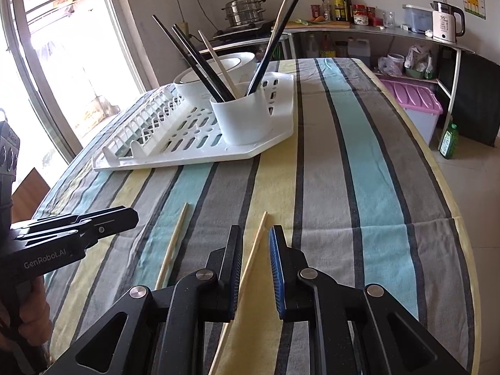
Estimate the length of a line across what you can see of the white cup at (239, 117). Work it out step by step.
True span ≈ 6.4 cm
Edges: (218, 123), (269, 111)
Span in pixels = √((269 − 218)² + (123 − 111)²) = 52 px
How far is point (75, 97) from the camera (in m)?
2.209
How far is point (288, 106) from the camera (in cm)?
31.1
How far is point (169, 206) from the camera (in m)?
0.235
